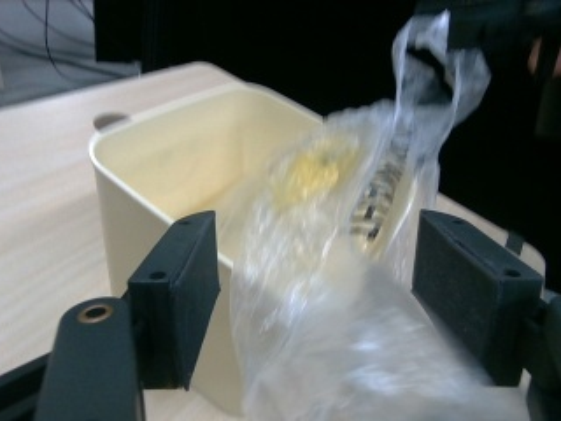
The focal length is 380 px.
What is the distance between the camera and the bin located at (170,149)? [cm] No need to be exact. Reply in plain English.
Looks like 26 cm.

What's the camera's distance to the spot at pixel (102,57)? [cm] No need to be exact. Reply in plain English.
Its depth is about 154 cm.

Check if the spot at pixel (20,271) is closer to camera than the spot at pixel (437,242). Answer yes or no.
No

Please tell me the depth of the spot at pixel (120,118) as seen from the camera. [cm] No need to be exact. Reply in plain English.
It's about 47 cm away.

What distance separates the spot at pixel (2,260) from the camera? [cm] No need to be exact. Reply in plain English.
The depth is 29 cm.

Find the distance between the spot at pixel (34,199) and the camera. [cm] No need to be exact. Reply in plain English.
Depth: 34 cm.

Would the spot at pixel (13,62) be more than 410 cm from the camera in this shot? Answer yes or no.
No

